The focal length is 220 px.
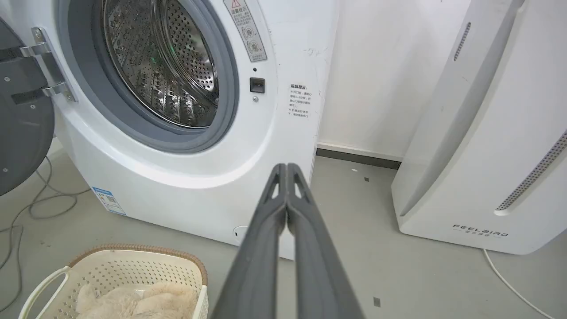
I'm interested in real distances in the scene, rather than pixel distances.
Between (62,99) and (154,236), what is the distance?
0.42 metres

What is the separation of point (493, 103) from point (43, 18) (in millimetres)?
815

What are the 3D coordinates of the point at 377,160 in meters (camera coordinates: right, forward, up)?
(0.407, 0.937, -0.012)

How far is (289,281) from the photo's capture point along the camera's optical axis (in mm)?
560

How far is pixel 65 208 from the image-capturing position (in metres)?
0.72

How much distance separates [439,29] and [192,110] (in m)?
0.80

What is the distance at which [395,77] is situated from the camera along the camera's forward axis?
73.3cm

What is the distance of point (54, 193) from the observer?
76.6cm

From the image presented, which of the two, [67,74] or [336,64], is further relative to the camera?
[336,64]

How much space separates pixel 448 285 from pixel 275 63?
711 millimetres

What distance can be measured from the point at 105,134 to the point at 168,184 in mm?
181

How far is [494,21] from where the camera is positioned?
36.6cm

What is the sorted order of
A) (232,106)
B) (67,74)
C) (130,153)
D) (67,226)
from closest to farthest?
(232,106) < (67,74) < (130,153) < (67,226)

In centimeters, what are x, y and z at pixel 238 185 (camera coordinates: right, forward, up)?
(-8.8, 44.4, -5.8)

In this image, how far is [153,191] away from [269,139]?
14.28 inches

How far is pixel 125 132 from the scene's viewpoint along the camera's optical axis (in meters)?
0.46

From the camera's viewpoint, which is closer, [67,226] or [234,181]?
[234,181]

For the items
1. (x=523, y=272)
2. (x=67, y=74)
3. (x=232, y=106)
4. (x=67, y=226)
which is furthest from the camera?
(x=67, y=226)

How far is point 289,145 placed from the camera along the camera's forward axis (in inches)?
14.06

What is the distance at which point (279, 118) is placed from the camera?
1.090 feet

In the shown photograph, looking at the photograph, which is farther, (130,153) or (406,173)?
(406,173)

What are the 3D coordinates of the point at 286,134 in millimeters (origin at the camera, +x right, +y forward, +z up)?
(6, 345, 37)

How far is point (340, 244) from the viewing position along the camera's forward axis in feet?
2.16
